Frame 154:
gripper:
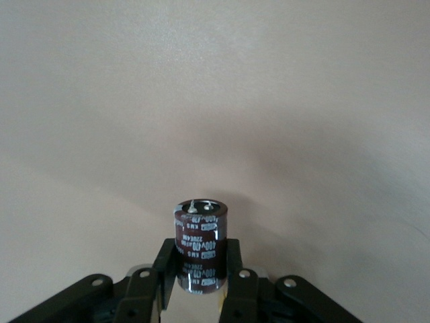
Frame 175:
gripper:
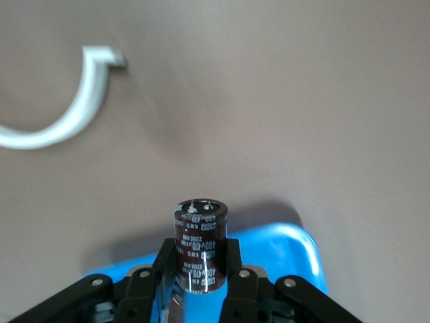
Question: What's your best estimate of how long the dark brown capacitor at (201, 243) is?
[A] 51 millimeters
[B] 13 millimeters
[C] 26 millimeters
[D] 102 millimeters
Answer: [A] 51 millimeters

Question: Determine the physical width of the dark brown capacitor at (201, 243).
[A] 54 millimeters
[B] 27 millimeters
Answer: [B] 27 millimeters

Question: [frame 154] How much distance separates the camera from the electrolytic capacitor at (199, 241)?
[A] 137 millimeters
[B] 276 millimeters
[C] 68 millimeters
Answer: [A] 137 millimeters

